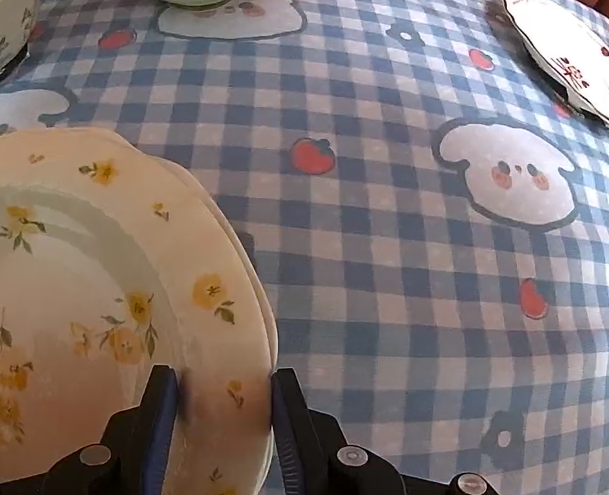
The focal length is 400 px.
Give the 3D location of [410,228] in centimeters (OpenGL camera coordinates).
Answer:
(5.2, 1.0, -19.3)

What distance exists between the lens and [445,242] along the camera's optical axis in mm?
194

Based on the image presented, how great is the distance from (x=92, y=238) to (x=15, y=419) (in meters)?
0.072

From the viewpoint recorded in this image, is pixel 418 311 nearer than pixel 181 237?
No

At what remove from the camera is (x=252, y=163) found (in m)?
0.192

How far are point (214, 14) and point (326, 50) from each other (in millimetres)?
80

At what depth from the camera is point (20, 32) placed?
164mm

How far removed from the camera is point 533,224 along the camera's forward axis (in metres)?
0.211

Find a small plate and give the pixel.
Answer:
[576, 61]

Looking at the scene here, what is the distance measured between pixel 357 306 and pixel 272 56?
0.155m

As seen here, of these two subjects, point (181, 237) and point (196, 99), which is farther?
point (196, 99)

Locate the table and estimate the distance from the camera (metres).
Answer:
(388,237), 0.189 metres

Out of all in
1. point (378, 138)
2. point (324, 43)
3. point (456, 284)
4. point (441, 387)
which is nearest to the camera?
point (441, 387)

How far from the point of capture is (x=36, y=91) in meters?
0.193

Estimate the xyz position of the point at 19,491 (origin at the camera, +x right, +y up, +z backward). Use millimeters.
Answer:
(-52, -47, -51)

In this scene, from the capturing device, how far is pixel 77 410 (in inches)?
4.29

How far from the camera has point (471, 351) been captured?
0.175 metres

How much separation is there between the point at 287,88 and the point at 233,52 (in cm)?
4.4

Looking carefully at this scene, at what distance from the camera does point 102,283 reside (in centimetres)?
12.0
